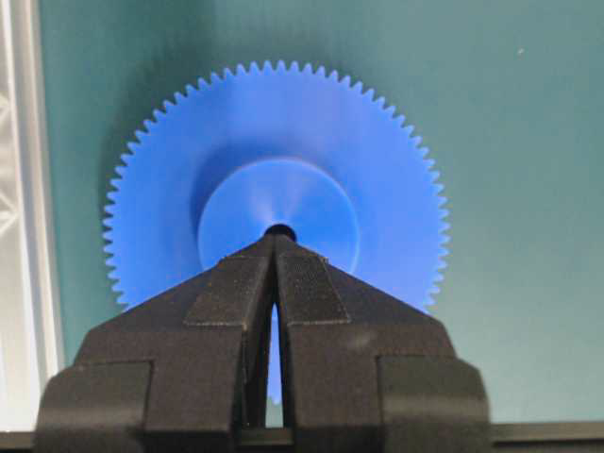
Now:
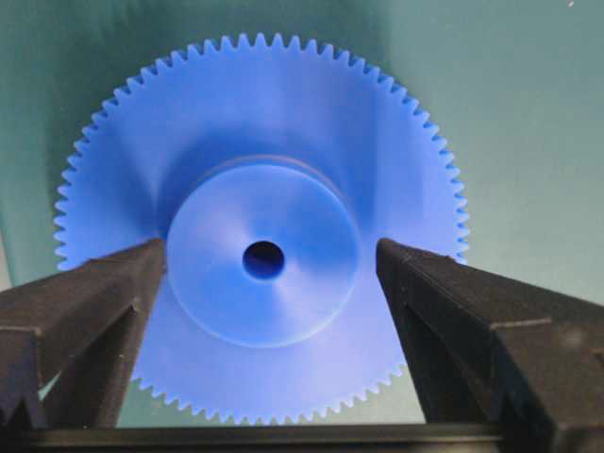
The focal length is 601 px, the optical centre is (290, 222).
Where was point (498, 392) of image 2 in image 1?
on the gripper
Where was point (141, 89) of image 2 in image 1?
[187, 96]
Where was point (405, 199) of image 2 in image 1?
[398, 188]
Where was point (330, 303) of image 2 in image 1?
hidden
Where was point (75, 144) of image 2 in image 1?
[129, 145]
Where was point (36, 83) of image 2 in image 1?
[98, 99]
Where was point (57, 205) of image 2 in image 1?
[108, 194]
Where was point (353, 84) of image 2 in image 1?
[355, 95]
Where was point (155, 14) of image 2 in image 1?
[197, 47]
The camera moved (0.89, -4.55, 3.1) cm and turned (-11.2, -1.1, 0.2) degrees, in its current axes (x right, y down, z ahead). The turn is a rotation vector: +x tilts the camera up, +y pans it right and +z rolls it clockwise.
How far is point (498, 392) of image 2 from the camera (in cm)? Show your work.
Same point in image 1: it moves with the camera, so can't triangulate
Depth ≈ 10.1 cm
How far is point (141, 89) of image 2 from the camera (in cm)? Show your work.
Same point in image 1: (187, 96)
Lens distortion: small
With the camera's turn undone = (187, 96) rotated by (11.2, 1.1, -0.2) degrees = (192, -33)
Disparity in y = -33 - 89 = -122 px
Pixels from centre = -33 - 222 = -255 px
Depth = (focal length · move down - pixels from centre · move ahead) / disparity = (601 · (-4.55) - (-255) · 3.1) / (-122) = (-2734.55 - (-790.5)) / (-122) = -1944.05 / (-122) = 15.9 cm
